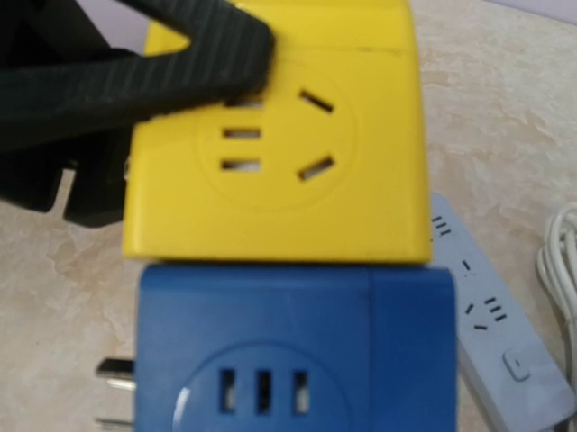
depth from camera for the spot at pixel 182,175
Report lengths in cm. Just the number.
8.4
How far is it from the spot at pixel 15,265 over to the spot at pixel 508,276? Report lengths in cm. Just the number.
43.0
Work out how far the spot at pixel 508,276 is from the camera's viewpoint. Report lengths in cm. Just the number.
30.0
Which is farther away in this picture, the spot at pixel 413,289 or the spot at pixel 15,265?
spot at pixel 15,265
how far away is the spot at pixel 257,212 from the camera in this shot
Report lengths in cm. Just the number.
8.2
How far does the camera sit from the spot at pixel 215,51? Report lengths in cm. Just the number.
8.3
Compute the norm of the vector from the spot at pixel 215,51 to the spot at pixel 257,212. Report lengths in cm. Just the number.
3.1
